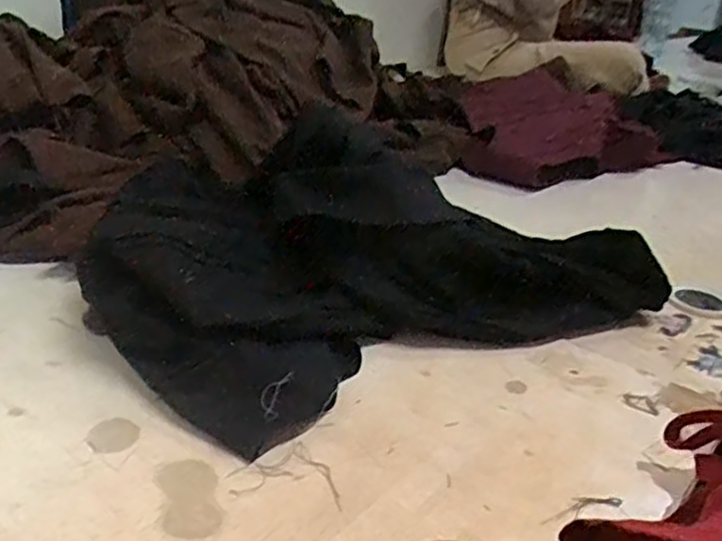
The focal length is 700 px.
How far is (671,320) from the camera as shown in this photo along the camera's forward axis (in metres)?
0.772

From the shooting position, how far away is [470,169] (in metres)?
1.214

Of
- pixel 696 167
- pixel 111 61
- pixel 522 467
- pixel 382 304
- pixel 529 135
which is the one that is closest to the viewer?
pixel 522 467

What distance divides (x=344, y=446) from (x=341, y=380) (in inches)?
2.61

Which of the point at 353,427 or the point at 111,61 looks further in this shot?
the point at 111,61

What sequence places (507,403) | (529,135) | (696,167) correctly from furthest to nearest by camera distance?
(696,167) > (529,135) > (507,403)

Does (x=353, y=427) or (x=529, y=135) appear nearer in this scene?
(x=353, y=427)

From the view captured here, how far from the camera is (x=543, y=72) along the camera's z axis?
1.522 meters

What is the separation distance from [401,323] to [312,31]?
2.128ft

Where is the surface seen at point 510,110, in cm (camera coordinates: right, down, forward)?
(26.7, -28.5, 125.9)

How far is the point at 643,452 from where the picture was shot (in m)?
0.542

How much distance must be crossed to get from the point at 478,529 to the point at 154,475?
0.224 metres

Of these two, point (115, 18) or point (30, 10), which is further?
point (30, 10)

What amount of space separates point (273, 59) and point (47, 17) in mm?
451

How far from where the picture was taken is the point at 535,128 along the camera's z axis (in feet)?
3.785

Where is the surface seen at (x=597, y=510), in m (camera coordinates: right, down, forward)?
(0.164, 0.166, 0.485)

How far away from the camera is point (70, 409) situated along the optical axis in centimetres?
53.0

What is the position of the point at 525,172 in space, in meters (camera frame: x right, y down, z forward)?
(0.266, -0.159, 1.141)

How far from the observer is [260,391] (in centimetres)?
53.7

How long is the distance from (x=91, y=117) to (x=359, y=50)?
459mm

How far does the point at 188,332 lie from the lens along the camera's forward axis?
1.791 feet

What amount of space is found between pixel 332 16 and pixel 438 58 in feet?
2.944

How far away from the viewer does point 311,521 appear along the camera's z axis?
1.500 feet
